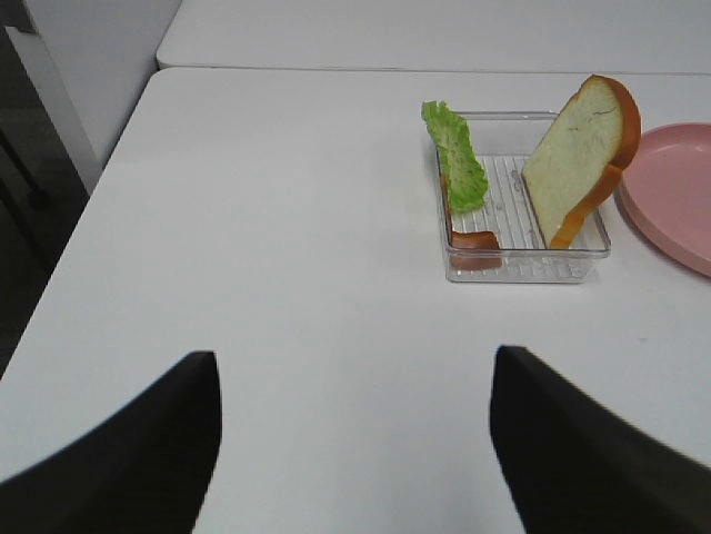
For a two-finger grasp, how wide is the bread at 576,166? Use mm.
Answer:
136 mm
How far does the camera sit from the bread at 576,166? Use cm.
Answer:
47.6 cm
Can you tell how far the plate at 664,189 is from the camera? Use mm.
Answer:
554 mm
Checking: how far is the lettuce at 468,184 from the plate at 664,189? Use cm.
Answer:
19.8 cm
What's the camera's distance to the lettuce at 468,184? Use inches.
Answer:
21.4 in
